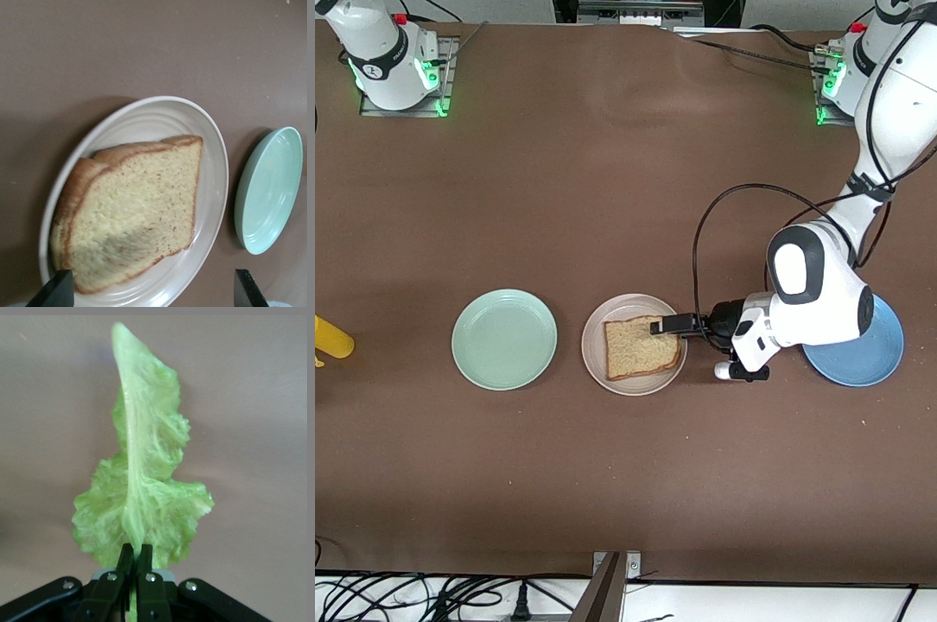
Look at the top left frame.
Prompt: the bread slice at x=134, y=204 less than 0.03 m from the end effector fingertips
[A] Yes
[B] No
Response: B

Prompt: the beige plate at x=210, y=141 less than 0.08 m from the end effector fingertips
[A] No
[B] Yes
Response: A

